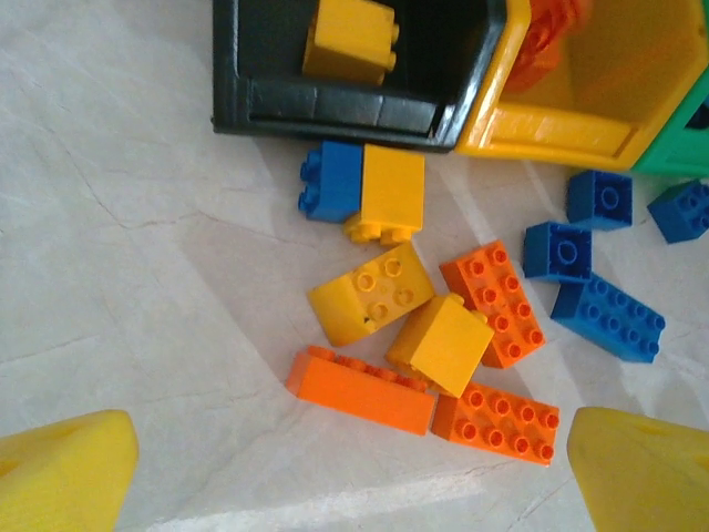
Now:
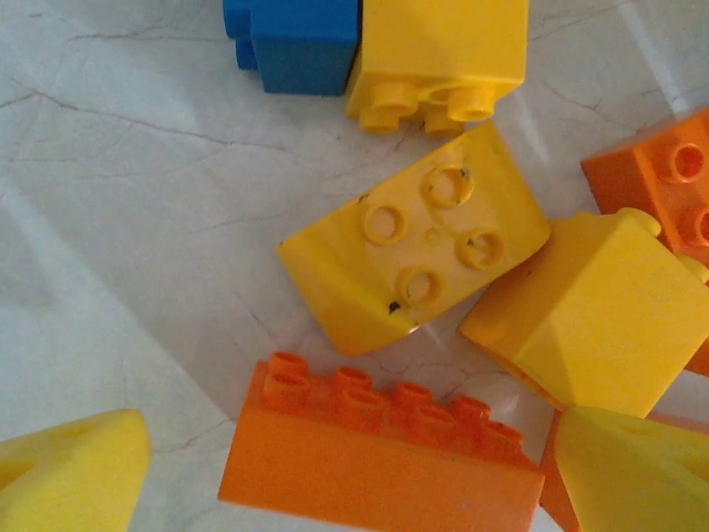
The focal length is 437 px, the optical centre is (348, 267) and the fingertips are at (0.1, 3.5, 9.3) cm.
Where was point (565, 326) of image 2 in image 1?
[430, 344]
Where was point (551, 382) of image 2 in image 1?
[425, 370]
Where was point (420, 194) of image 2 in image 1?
[380, 270]
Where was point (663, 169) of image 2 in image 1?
[468, 270]
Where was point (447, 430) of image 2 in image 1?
[392, 377]
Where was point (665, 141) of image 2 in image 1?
[469, 258]
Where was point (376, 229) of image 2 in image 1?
[361, 284]
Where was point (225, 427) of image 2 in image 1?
[276, 385]
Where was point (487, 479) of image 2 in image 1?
[410, 397]
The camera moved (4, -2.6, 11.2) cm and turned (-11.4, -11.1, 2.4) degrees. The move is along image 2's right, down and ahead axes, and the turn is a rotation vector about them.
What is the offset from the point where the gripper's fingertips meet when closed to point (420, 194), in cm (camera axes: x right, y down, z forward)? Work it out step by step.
Same point in image 1: (380, 270)
Lens distortion: small
Corrected for the turn = (380, 270) rotated by (11.4, 11.1, -2.4) degrees = (467, 177)
Shift in x = 467 − 420 = 47 px
Pixels from centre = 467 − 348 = 119 px
Depth = (focal length × move right − pixels from centre × move ahead) / shift = (437 × 4 − 119 × 11.2) / 47 = (1748 − 1332.8) / 47 = 415.2 / 47 = 8.8 cm
Right of the camera = (x − centre x) × depth / focal length = (420 − 348) × 8.8 / 437 = 1.4 cm
Down from the camera = (y − centre y) × depth / focal length = (194 − 267) × 8.8 / 437 = -1.5 cm
Offset = (right, down, depth) − fingertips = (1.4, -1.5, 8.8) − (0.1, 3.5, 9.3) = (1.3, -5.0, -0.5) cm
Would the fingertips close on that exact spot? no
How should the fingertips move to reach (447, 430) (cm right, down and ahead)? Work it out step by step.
Same point in image 1: (392, 377)
Lens distortion: small
Corrected for the turn = (392, 377) rotated by (11.4, 11.1, -2.4) degrees = (481, 286)
Shift in y = 286 − 430 = -144 px
Pixels from centre = 286 − 267 = 19 px
Depth = (focal length × move down − pixels from centre × move ahead) / shift = (437 × (-2.6) − 19 × 11.2) / (-144) = (-1136.2 − 212.8) / (-144) = -1349 / (-144) = 9.4 cm
Right of the camera = (x − centre x) × depth / focal length = (447 − 348) × 9.4 / 437 = 2.1 cm
Down from the camera = (y − centre y) × depth / focal length = (430 − 267) × 9.4 / 437 = 3.5 cm
Offset = (right, down, depth) − fingertips = (2.1, 3.5, 9.4) − (0.1, 3.5, 9.3) = (2.0, 0.0, 0.1) cm
Would the fingertips close on that exact spot? maybe
